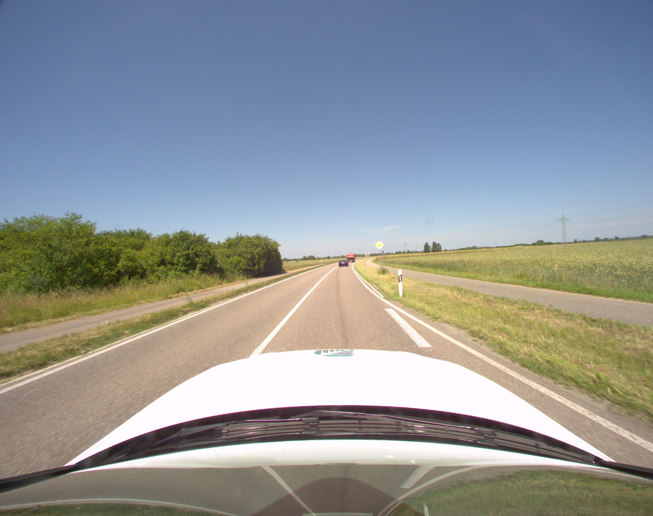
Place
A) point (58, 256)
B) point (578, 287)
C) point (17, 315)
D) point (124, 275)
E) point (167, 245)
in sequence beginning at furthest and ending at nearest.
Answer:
point (167, 245)
point (124, 275)
point (58, 256)
point (17, 315)
point (578, 287)

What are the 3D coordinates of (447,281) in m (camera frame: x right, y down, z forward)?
(6.72, 1.43, 14.06)

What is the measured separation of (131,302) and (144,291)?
3216 mm

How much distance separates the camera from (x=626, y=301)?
7040 millimetres

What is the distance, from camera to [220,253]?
99.7ft

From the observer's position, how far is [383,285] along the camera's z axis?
12.8m

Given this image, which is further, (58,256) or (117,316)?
(58,256)

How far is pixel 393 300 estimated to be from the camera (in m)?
9.06

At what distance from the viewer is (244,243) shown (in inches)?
1228

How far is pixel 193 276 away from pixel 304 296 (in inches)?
651

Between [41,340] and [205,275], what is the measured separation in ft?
56.6

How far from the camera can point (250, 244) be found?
31.7 meters

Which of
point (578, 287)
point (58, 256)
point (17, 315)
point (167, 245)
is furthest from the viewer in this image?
point (167, 245)

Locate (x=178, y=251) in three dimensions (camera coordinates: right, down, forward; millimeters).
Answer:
(-14080, -461, 22586)

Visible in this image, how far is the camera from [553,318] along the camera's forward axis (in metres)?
5.73

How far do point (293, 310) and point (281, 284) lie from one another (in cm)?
824

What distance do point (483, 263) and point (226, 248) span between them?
27.7m

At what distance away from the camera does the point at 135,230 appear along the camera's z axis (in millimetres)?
37962

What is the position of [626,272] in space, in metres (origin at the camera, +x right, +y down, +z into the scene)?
(10.44, 0.57, 8.64)

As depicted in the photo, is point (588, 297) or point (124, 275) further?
point (124, 275)

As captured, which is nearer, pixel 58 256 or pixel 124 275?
pixel 58 256

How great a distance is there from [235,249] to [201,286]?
36.3 ft

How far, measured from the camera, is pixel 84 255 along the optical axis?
53.8 ft
